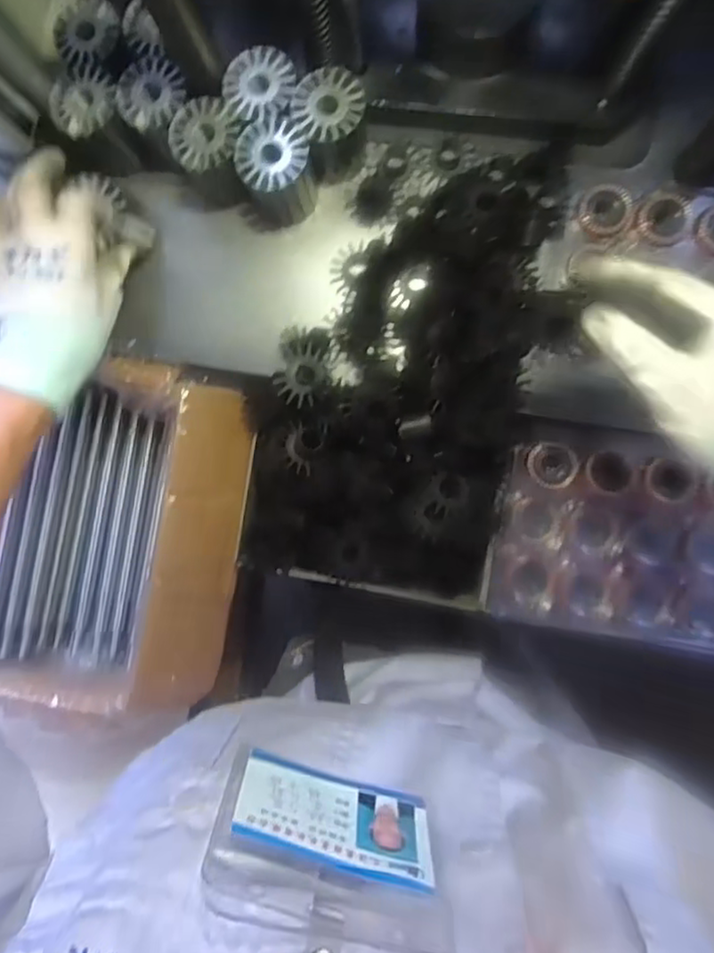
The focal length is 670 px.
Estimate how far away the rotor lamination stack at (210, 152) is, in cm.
52.6
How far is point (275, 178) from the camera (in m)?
0.494
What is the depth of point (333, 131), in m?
0.490
